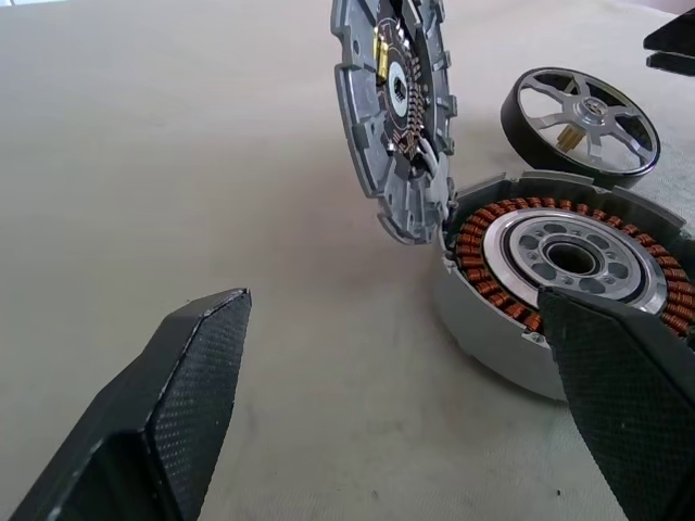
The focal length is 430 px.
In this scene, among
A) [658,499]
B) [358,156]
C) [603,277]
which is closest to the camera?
[658,499]

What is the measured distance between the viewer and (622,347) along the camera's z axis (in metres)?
0.070

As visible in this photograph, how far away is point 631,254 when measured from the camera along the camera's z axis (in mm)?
139

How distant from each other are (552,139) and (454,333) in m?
0.151

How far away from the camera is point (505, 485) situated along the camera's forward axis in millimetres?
109

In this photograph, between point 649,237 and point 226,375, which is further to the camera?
point 649,237

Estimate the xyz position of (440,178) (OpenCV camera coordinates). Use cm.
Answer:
(3.0, -2.8, 14.0)

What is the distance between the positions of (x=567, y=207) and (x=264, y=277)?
118mm

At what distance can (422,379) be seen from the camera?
0.431 ft

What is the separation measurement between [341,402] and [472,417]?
0.038m

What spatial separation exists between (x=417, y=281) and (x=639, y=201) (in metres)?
0.086

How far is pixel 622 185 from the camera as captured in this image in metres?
0.198

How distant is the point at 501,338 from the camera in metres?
0.115

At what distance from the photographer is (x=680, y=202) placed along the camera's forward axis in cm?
21.1

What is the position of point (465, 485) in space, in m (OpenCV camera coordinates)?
(0.030, 0.057, 0.109)

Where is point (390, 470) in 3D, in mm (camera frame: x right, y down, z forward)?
(11, 54, 111)

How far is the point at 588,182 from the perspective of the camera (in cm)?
16.4

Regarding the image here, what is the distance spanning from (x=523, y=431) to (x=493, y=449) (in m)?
0.011

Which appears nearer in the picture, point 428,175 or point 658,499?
point 658,499

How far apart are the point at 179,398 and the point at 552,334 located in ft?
0.257

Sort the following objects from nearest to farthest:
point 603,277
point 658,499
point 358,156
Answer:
point 658,499
point 358,156
point 603,277

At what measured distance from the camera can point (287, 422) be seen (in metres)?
0.119

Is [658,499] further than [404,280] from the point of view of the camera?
No
